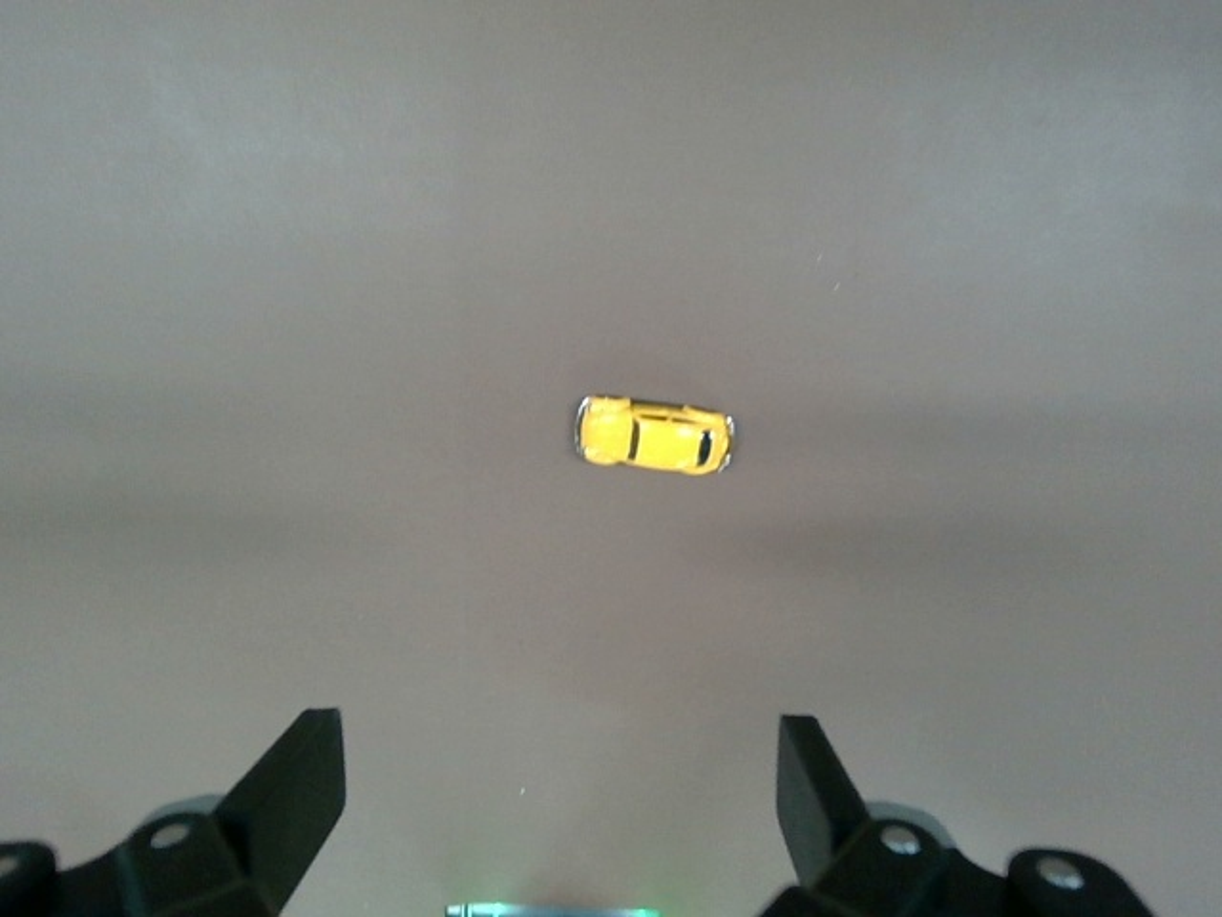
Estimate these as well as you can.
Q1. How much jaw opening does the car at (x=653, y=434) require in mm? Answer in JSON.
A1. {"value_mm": 44}

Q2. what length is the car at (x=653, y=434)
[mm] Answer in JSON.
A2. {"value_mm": 109}

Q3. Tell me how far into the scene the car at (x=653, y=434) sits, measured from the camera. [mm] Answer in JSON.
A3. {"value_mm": 507}

